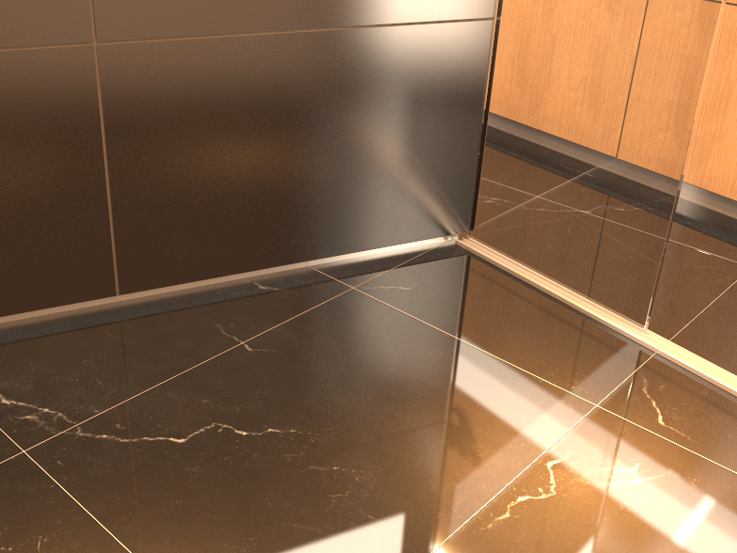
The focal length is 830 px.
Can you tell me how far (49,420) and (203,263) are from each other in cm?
84

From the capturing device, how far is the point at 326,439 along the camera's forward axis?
236 cm

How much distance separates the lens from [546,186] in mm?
3111

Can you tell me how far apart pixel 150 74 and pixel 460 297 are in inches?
53.6

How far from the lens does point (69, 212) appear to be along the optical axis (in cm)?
267

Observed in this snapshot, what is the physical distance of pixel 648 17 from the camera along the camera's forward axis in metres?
2.61

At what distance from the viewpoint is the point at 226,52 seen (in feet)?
8.78

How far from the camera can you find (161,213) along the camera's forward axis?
9.27 ft

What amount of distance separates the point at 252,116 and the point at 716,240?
2149 mm

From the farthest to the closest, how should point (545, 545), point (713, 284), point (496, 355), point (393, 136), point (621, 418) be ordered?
point (713, 284) → point (393, 136) → point (496, 355) → point (621, 418) → point (545, 545)

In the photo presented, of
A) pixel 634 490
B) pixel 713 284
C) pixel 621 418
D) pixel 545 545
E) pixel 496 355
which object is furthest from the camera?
pixel 713 284

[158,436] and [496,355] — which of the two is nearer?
[158,436]

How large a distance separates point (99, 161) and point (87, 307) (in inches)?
22.2

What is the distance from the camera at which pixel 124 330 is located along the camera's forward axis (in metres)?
2.79

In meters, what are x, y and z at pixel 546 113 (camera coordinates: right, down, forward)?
(0.64, -0.59, 3.02)

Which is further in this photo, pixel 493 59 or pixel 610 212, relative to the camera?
pixel 493 59

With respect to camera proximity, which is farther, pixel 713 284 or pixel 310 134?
pixel 713 284

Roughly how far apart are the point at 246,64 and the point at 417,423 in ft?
4.22

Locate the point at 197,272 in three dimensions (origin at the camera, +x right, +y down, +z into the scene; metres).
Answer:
(-0.62, -0.02, 3.00)

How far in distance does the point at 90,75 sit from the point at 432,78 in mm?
1244

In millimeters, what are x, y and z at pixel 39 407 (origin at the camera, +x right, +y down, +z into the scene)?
(-958, 382, 2405)

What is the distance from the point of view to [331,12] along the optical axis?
110 inches

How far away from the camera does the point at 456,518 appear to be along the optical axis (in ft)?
6.98
